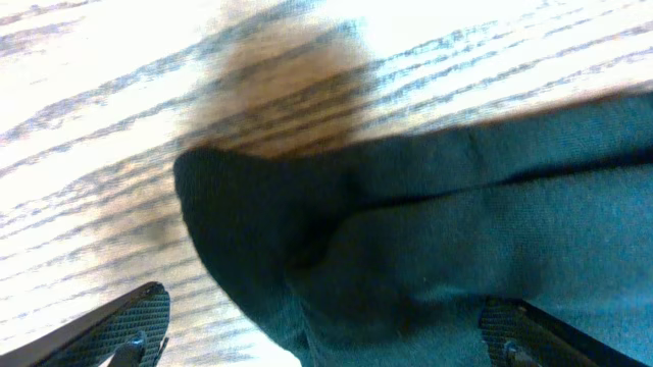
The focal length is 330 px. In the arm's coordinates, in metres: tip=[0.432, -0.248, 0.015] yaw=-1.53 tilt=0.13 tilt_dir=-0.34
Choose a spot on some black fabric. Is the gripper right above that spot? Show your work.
Black fabric: at (361, 240)
Going straight down, the gripper lands at: (324, 292)
Error right in the picture ≈ 0.011 m
Error up in the picture ≈ 0.016 m
Picture right, in the arm's axes = (cos(yaw), sin(yaw)) = (cos(-1.53), sin(-1.53)) = (0.041, -0.999)
Picture up, in the arm's axes = (-sin(yaw), cos(yaw)) = (0.999, 0.041)
Move = error right × picture right + error up × picture up = 0.011 × (0.041, -0.999) + 0.016 × (0.999, 0.041) = (0.016, -0.010) m
New position = tip + move = (0.432, -0.248) + (0.016, -0.010) = (0.448, -0.258) m
Distance to move = √(0.016² + (-0.010)²) = 0.019 m
Lined up (within 0.02 m)? 0.019 < 0.02, so yes
